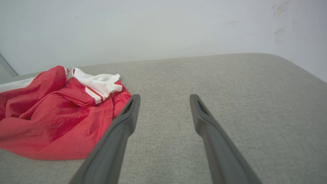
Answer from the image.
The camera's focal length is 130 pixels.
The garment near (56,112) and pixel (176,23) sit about 49.7 cm from each other.
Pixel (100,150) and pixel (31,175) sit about 19.9 cm from each other.
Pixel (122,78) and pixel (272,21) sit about 62.4 cm from each other.
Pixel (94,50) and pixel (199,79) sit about 54.1 cm from each other.
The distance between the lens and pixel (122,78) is 32.4 cm.
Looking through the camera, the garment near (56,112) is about 18.8 cm away.
